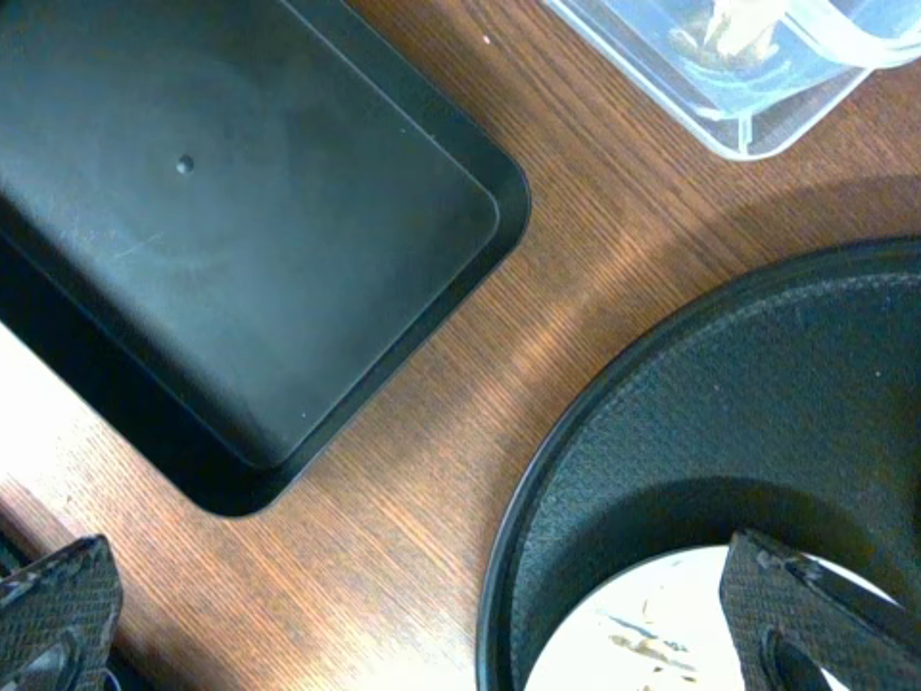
Test item: indicate whether the shallow black tray at pixel (779, 419) is located left or right of the gripper.
A: left
B: right
Answer: B
how far forward along the approach axis is the shallow black tray at pixel (779, 419) relative to the finger tips
A: 0.082 m
B: 0.042 m
C: 0.022 m
D: 0.160 m
Answer: D
